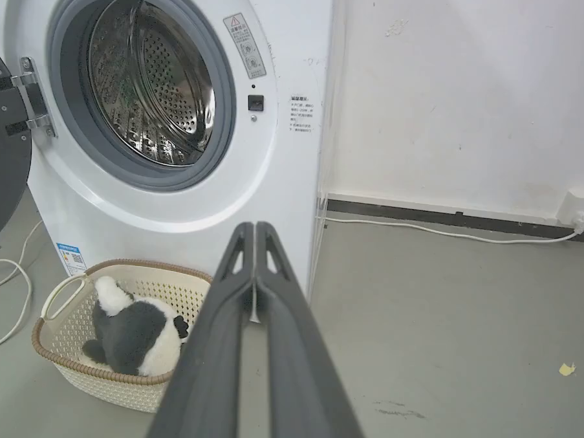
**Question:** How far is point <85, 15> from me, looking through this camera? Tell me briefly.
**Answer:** Along the camera's viewing axis, point <85, 15> is 436 mm out.

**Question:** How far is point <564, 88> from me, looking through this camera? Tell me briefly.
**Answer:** Along the camera's viewing axis, point <564, 88> is 822 mm out.

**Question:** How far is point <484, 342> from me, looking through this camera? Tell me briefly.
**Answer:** Along the camera's viewing axis, point <484, 342> is 715 mm out.

